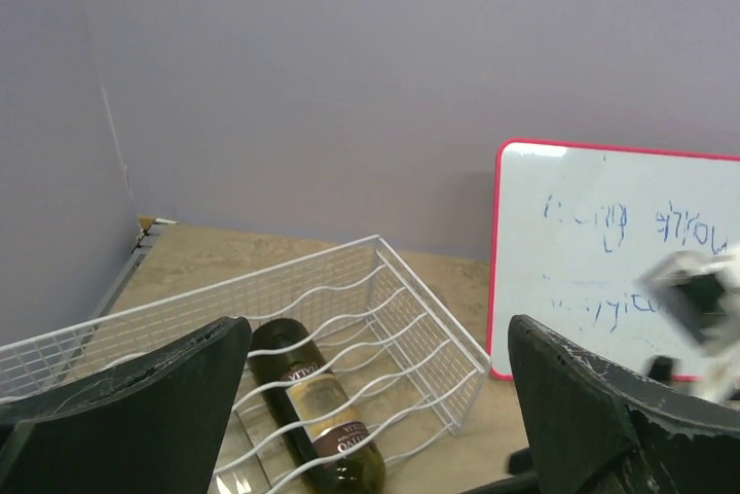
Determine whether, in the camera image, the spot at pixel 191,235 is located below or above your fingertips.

above

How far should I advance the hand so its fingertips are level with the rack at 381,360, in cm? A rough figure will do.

20

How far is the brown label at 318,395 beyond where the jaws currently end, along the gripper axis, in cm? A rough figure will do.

10

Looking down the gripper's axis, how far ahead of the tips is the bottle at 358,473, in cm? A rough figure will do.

4

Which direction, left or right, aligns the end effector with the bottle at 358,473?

left

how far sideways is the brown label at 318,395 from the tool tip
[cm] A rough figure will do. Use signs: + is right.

-7

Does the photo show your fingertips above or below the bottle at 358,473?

above

